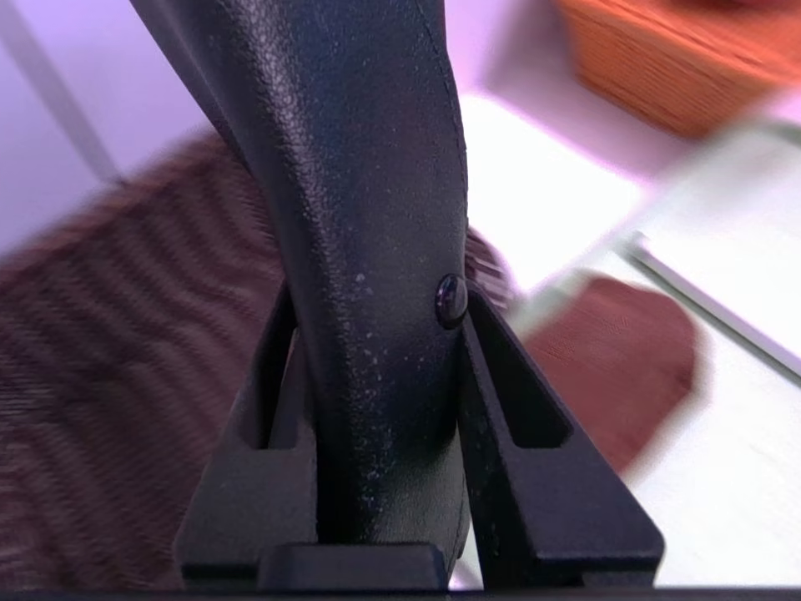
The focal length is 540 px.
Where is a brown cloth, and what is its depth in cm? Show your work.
Position in the image: (611, 351)
Edge pixels: (570, 306), (670, 411)
Size in pixels = sqrt((670 - 570)**2 + (411 - 306)**2) = 145 px
Real size ~ 7.4 cm
Depth = focal length * real size / size in pixels = 540 * 7.4 / 145 = 27.6 cm
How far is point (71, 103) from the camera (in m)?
0.249
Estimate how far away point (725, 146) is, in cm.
38.9
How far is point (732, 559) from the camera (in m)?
0.258
